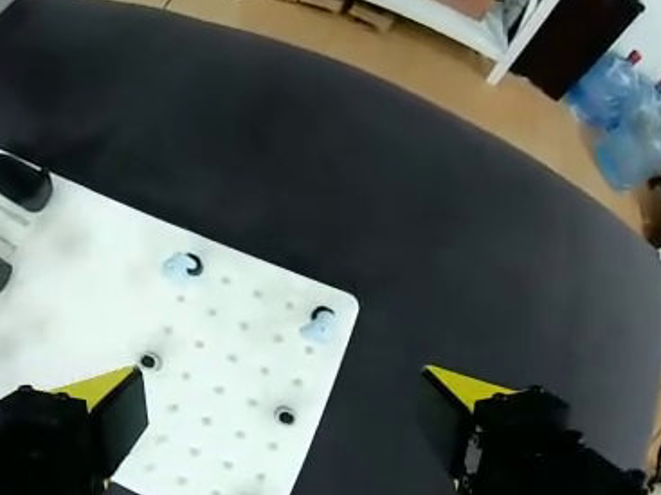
Q1. Distance of the surface at 433,92 from the lens? No need to be exact.
A1. 133 centimeters.

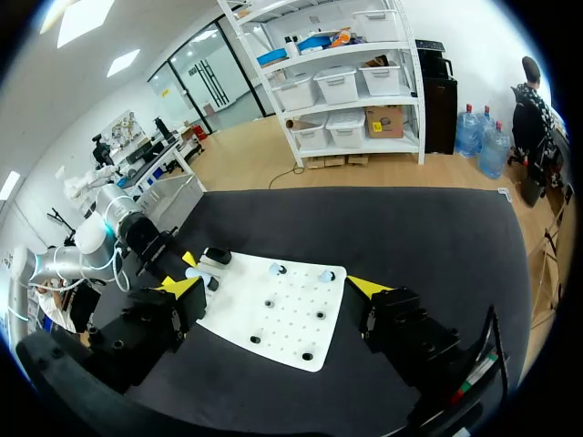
Q2. Distance of the surface at 417,134 from the lens? No need to be exact.
A2. 131 centimeters.

